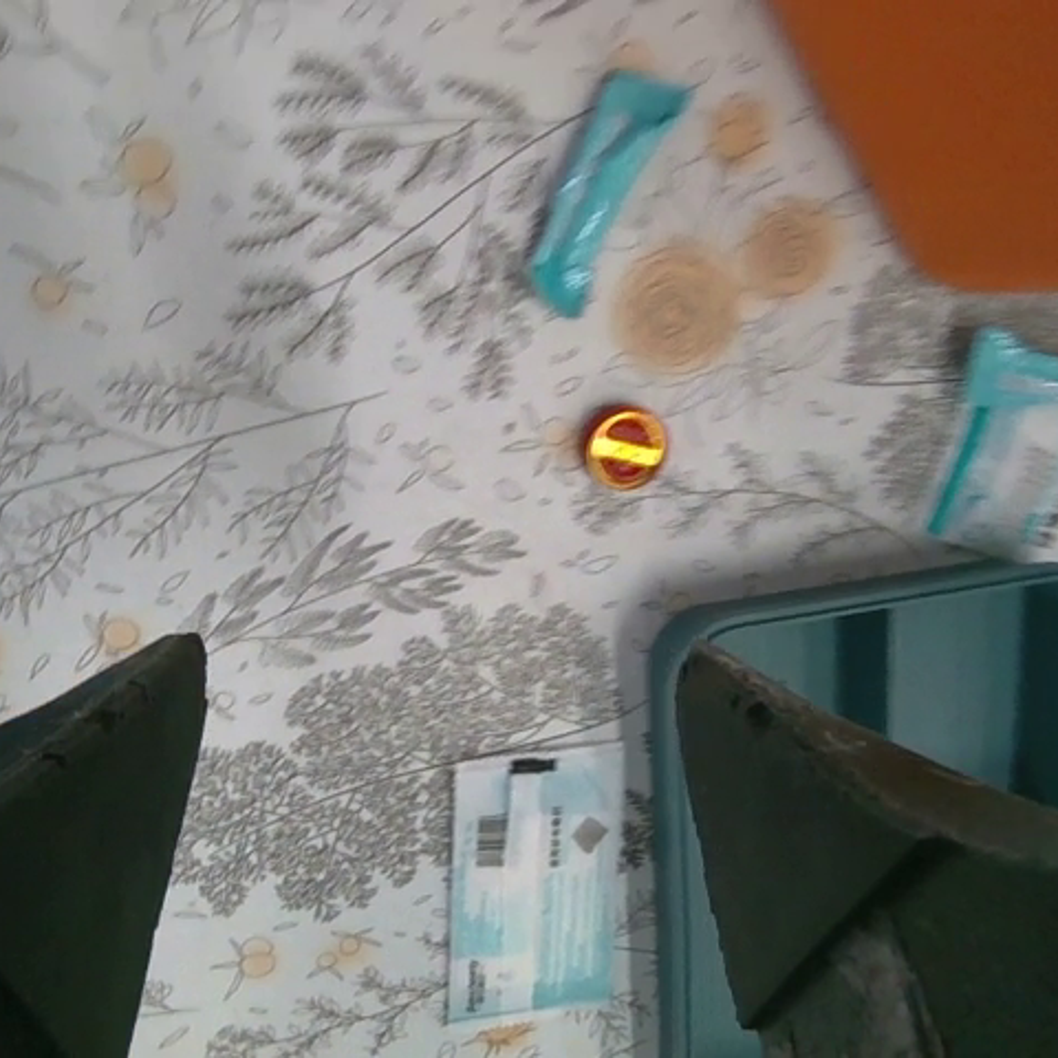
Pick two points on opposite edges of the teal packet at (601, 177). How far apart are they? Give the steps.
True size ≈ 6.9 cm
Endpoints: (542, 295), (652, 77)
Apparent size = √((652 − 542)² + (295 − 77)²) = 244 px
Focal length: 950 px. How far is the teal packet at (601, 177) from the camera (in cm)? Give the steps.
Distance from the camera = focal length × true size ÷ apparent size = 950 × 6.9 ÷ 244 = 26.9 cm
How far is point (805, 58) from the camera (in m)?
0.270
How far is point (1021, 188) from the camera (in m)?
0.232
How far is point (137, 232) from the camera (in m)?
0.254
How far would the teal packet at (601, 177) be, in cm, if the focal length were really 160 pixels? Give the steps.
Distance from the camera = focal length × true size ÷ apparent size = 160 × 6.9 ÷ 244 = 4.5 cm
